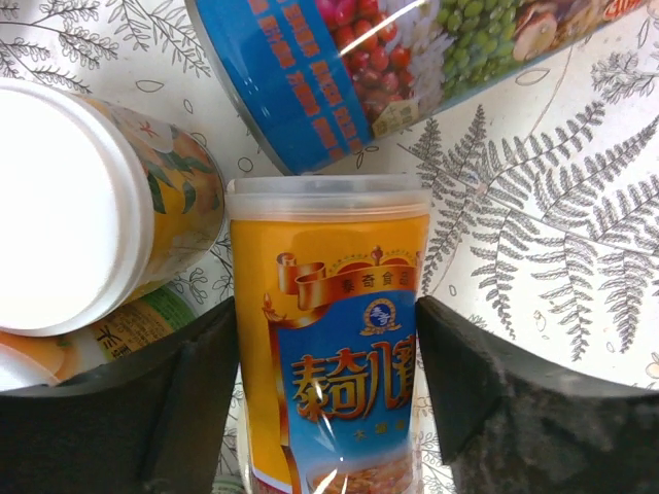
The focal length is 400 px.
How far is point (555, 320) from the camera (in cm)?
16.9
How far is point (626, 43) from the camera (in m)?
0.148
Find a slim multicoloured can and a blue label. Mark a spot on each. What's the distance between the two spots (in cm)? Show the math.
Slim multicoloured can: pixel (391, 62), depth ≈ 10.0 cm
Blue label: pixel (330, 340), depth ≈ 10.8 cm
Offset in the image plane ≈ 7.3 cm
Depth offset = 10.8 - 10.0 = 0.8 cm
Total distance = √(offset in the image plane² + depth offset²) = √(7.3² + 0.8²) = 7.3 cm
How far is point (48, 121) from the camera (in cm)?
9.4
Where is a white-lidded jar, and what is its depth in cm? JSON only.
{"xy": [72, 206], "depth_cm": 9.7}
